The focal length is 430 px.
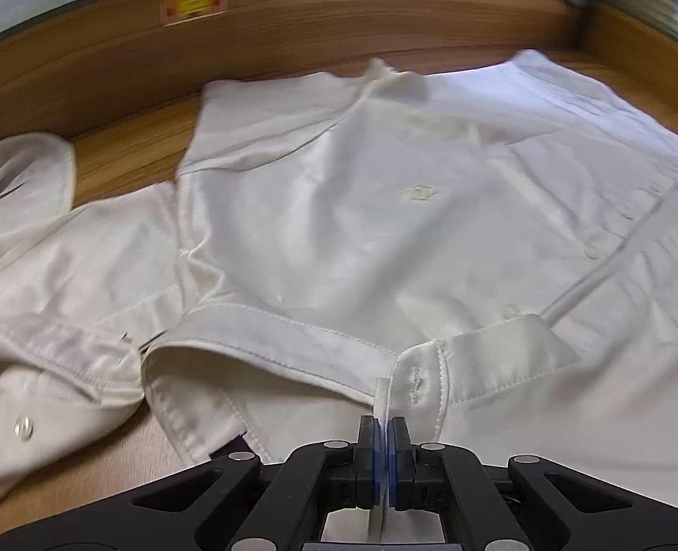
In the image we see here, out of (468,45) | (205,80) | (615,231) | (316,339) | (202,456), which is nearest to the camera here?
(202,456)

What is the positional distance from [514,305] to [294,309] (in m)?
0.126

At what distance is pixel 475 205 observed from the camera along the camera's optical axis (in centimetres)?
29.8

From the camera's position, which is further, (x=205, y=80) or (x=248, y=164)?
(x=205, y=80)

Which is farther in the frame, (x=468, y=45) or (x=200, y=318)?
(x=468, y=45)

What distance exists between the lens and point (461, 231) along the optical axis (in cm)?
27.9

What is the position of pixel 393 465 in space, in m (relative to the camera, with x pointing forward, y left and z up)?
(0.100, -0.013, -0.047)

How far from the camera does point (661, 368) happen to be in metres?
0.211

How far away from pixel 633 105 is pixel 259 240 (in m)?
0.627

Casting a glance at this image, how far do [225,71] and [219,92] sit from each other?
0.037 m

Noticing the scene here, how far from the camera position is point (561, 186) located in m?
0.332

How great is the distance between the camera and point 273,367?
184mm

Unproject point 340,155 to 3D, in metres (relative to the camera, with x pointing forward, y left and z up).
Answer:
(0.326, 0.000, 0.093)

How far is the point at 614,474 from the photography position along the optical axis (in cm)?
16.6

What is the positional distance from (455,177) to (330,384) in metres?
0.205

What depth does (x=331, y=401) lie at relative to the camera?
189mm

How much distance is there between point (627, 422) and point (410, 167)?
9.28 inches

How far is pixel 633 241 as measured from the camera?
0.293m

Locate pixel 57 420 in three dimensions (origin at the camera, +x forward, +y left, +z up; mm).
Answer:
(166, 136, -64)

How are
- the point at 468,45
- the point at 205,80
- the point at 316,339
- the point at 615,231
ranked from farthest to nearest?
the point at 468,45
the point at 205,80
the point at 615,231
the point at 316,339

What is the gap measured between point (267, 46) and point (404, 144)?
0.212m

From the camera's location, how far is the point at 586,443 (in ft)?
0.585

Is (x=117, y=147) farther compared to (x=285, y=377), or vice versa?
(x=117, y=147)
